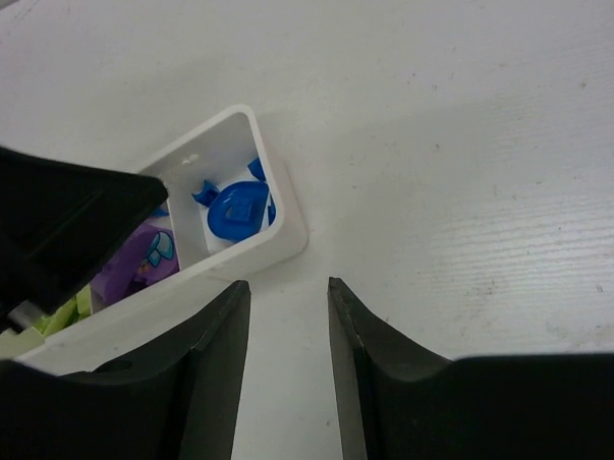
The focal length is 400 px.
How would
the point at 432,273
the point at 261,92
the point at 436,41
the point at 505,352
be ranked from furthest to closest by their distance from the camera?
the point at 261,92, the point at 436,41, the point at 432,273, the point at 505,352

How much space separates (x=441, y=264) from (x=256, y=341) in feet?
0.443

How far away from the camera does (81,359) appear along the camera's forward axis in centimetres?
34.2

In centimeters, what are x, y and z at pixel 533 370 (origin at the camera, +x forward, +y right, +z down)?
(3.3, 1.9, 1.2)

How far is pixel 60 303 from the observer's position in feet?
0.527

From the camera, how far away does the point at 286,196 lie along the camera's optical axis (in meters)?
0.250

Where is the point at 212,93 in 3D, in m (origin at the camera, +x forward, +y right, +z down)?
(0.362, -0.085, -0.123)

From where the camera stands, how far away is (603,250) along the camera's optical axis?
212mm

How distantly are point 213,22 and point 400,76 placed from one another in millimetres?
206

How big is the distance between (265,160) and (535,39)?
18.8 centimetres

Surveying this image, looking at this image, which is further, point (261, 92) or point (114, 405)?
point (261, 92)

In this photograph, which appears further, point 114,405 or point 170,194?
point 170,194

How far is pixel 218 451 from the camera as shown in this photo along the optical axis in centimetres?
9.1

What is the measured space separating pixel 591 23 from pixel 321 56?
0.179m

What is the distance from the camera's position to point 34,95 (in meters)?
0.491

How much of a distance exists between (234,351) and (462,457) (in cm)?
8.7

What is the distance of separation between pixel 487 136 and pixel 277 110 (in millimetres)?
160

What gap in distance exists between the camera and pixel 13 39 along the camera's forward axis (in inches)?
21.81

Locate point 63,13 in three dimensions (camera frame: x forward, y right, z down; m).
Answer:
(0.515, -0.315, -0.280)

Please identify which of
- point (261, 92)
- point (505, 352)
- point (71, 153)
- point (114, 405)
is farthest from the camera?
point (71, 153)

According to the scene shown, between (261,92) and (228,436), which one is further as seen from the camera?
(261,92)

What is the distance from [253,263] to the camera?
0.260m

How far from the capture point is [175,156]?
0.916ft
